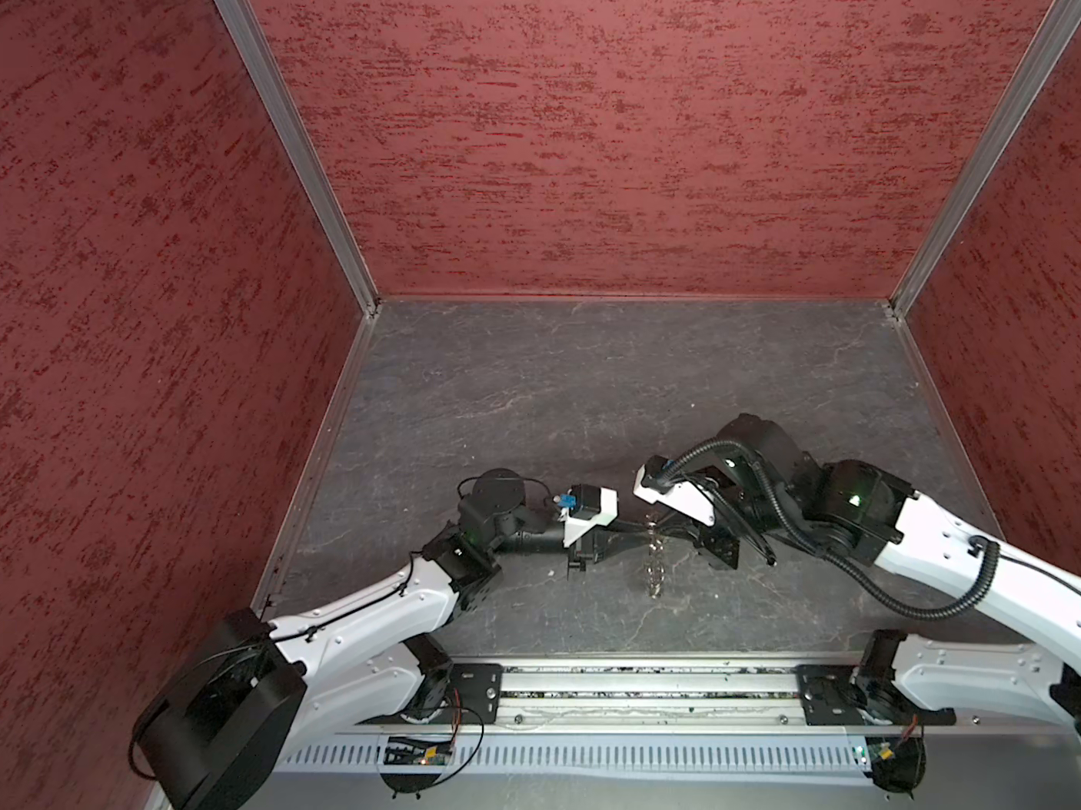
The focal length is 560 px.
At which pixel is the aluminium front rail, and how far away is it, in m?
(773, 691), 0.767 m
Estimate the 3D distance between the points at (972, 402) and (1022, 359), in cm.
15.0
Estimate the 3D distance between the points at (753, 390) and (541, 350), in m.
0.436
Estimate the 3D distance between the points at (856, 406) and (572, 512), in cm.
69.1
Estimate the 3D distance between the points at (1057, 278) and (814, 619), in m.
0.633
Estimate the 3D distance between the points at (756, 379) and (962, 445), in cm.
40.8
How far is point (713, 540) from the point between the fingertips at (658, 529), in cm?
10.5
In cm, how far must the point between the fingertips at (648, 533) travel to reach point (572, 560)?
10.8
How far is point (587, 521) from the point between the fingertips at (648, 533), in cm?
11.5
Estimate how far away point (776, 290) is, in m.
1.260
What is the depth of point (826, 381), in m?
1.108
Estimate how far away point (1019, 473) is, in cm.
92.1
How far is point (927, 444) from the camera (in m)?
1.016
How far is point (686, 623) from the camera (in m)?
0.816
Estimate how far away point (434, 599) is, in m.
0.569
